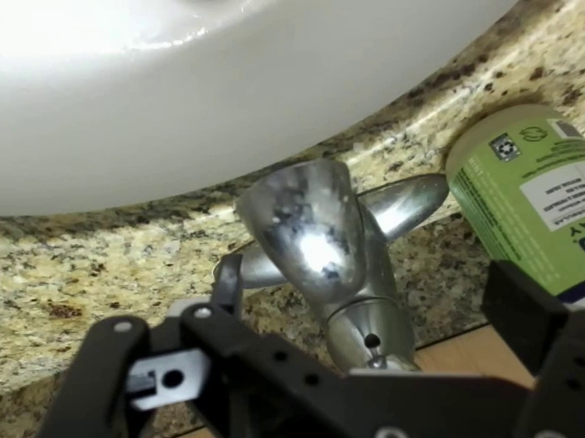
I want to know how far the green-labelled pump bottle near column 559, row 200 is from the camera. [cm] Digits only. 19.9
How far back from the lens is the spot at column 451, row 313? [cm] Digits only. 28.8
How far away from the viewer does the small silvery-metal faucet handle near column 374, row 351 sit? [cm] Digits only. 22.4
